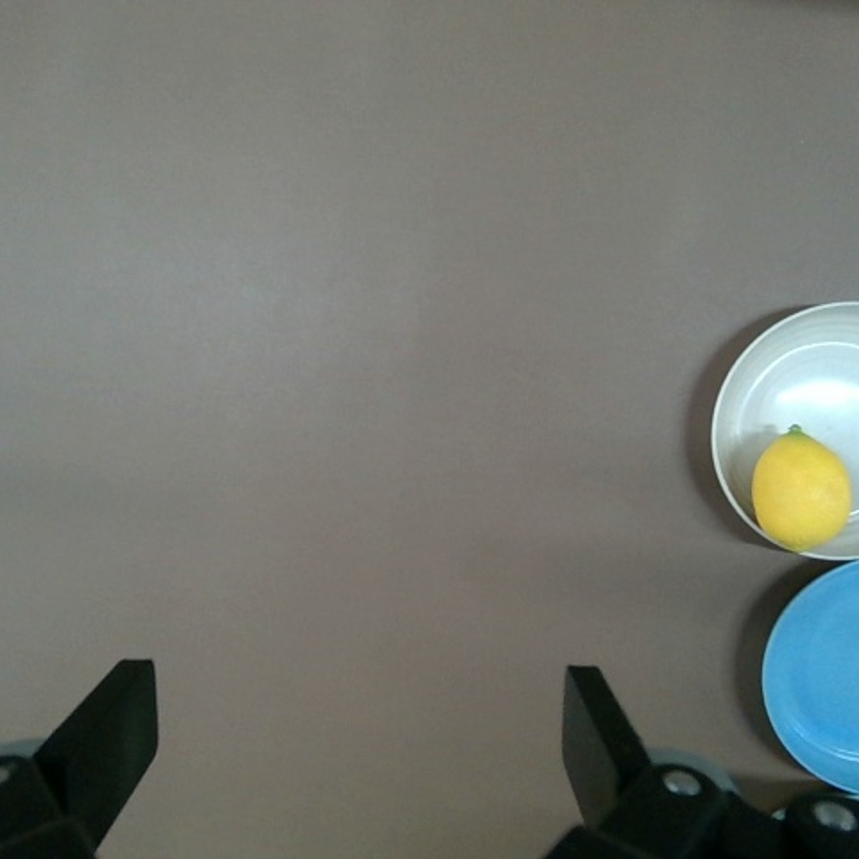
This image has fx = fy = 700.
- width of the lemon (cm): 8
